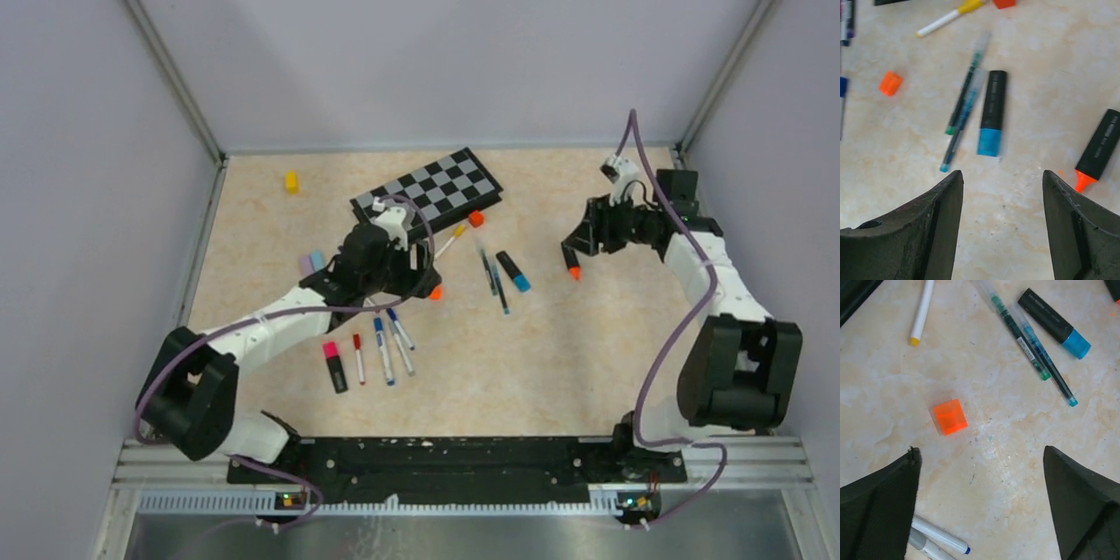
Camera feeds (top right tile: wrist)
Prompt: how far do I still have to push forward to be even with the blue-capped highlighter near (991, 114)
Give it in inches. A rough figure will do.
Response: 5

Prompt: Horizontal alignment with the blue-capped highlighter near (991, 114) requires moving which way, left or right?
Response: left

